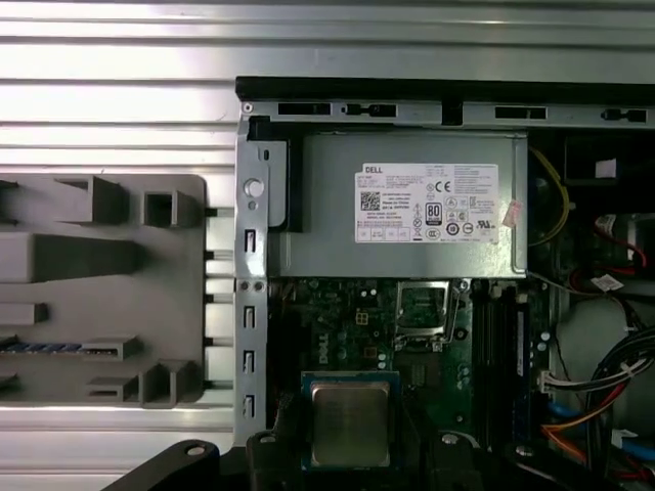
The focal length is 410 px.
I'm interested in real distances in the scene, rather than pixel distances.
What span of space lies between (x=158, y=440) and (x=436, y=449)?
341 millimetres

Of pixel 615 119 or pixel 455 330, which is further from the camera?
pixel 455 330

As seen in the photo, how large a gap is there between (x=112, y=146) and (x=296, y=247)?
26.1 centimetres

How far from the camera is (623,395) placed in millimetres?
379

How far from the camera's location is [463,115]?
20.8 centimetres

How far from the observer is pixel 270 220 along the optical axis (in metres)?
0.204

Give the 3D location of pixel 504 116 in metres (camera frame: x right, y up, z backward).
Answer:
(0.091, 0.070, -0.209)

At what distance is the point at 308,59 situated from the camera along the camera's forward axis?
0.376 meters

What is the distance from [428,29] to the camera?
0.378m

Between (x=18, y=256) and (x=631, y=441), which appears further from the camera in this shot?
(x=631, y=441)

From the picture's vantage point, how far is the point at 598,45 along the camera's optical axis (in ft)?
1.250

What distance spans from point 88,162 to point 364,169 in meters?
0.291

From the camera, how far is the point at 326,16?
0.377m

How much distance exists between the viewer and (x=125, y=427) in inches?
14.43

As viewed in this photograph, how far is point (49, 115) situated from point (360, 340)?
35.5cm

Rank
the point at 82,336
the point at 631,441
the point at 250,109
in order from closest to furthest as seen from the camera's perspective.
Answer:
1. the point at 250,109
2. the point at 631,441
3. the point at 82,336

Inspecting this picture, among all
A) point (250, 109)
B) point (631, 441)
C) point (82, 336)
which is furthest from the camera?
point (82, 336)

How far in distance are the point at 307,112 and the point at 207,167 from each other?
194 mm

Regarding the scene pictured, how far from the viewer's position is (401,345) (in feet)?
1.171

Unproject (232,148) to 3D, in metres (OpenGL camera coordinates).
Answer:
(-0.088, 0.094, -0.374)

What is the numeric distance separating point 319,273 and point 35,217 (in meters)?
0.305

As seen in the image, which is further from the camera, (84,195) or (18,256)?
(84,195)

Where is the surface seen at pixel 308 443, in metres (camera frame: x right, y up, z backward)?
(-0.007, -0.071, -0.149)
